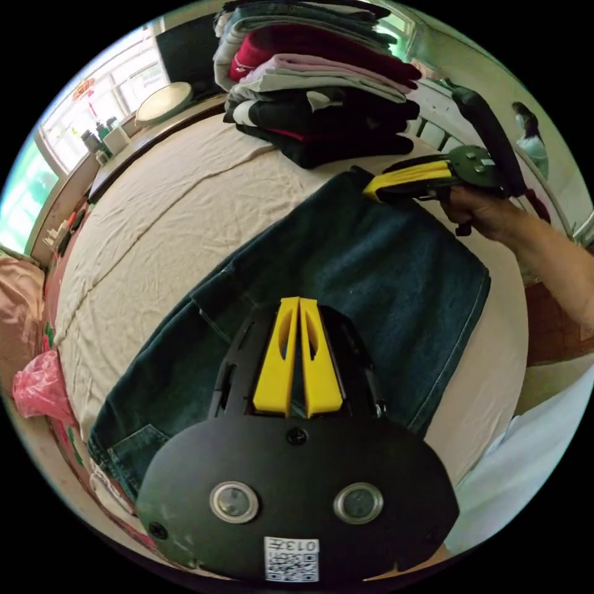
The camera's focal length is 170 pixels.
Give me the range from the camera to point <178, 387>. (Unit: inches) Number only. 5.6
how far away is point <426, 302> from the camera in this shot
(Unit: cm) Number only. 15.6
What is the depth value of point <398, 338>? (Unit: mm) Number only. 146
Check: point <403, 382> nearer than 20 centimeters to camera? Yes
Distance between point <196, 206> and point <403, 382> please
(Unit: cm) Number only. 34.1
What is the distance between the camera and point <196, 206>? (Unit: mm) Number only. 209
